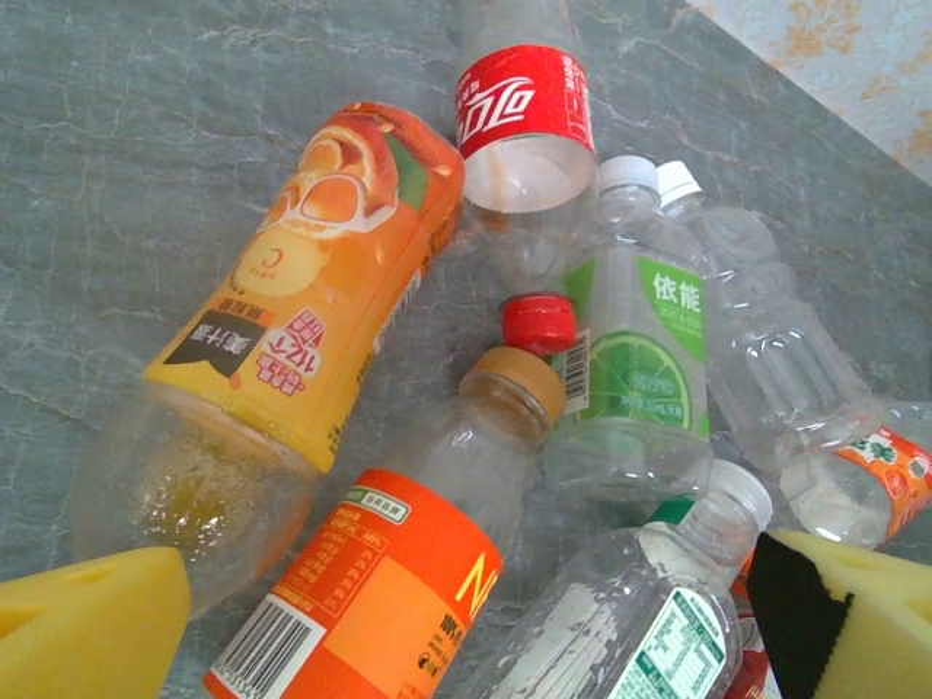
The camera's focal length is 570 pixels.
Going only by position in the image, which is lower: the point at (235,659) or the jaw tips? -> the point at (235,659)
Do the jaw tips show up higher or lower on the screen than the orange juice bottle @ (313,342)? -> lower
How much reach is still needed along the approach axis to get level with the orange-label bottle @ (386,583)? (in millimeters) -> 45 mm
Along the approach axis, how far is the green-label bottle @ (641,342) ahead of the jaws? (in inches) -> 5.4 in
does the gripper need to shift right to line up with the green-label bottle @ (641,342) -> yes
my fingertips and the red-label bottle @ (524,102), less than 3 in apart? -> no
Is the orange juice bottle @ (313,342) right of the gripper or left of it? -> left
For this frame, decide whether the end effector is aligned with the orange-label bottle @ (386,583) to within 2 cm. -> no
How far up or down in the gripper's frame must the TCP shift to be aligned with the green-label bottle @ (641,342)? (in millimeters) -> down 24 mm
